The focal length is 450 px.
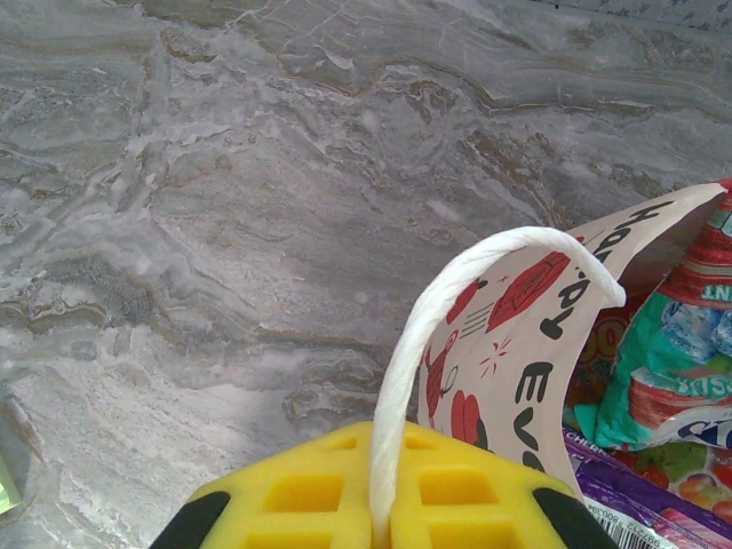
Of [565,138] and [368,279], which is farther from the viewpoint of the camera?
[565,138]

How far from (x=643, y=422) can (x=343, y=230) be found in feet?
0.877

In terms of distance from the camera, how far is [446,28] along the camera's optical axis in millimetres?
471

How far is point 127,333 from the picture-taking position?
34.2 centimetres

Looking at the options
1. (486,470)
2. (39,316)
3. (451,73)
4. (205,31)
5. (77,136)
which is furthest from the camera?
(451,73)

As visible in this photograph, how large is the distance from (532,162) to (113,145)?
15.17 inches

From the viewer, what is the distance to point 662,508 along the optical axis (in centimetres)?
16.6

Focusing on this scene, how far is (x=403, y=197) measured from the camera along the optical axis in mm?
412

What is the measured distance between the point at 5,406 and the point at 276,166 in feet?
0.891

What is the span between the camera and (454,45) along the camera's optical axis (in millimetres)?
467

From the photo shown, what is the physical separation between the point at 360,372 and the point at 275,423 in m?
0.077

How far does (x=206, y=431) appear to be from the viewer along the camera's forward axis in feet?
1.098

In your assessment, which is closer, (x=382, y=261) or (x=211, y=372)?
(x=211, y=372)

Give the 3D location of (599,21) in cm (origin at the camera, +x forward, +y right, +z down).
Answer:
(51.4, 26.5, -29.4)

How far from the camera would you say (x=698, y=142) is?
49.4cm

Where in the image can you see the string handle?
(458, 275)

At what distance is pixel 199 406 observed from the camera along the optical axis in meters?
0.338

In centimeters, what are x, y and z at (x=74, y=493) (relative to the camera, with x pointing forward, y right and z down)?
(31.0, -20.7, 15.3)
